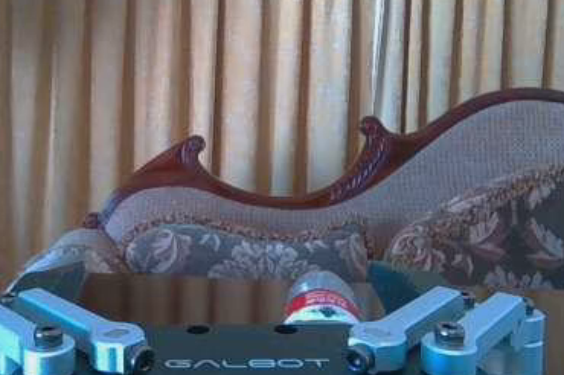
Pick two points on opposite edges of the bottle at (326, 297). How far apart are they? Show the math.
True size ≈ 6.1 cm
Edges: (288, 297), (355, 297)
Size in pixels = 355 − 288 = 67 px
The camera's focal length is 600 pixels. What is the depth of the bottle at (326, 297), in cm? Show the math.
Depth = focal length × true size / size in pixels = 600 × 6.1 / 67 = 54.6 cm
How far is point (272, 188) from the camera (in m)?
2.452
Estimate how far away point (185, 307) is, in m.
0.633
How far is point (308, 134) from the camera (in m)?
2.440
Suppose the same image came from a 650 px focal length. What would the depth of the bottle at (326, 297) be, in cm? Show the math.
Depth = focal length × true size / size in pixels = 650 × 6.1 / 67 = 59.2 cm
